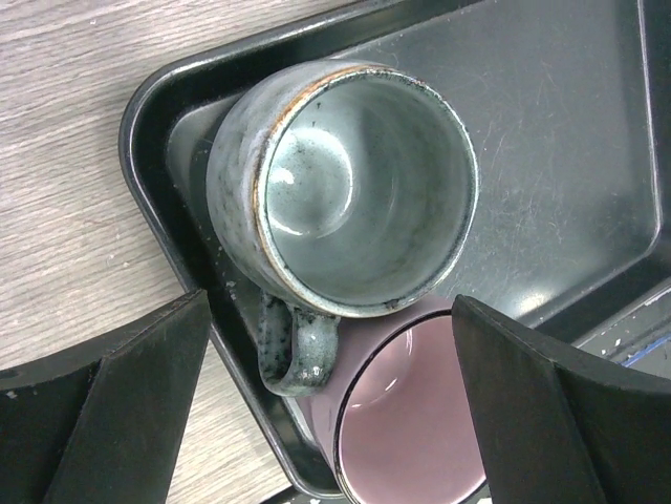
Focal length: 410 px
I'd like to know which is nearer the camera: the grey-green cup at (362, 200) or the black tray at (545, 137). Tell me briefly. It's the grey-green cup.
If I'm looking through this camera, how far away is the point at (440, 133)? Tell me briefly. That's 14.3 centimeters.
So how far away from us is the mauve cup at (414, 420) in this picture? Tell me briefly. Approximately 20.6 centimeters.
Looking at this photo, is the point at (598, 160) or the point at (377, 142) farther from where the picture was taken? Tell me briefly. Probably the point at (598, 160).
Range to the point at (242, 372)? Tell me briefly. The point at (242, 372) sits about 19.0 centimeters away.
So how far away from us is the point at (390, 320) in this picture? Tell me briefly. Close to 14.8 centimeters.
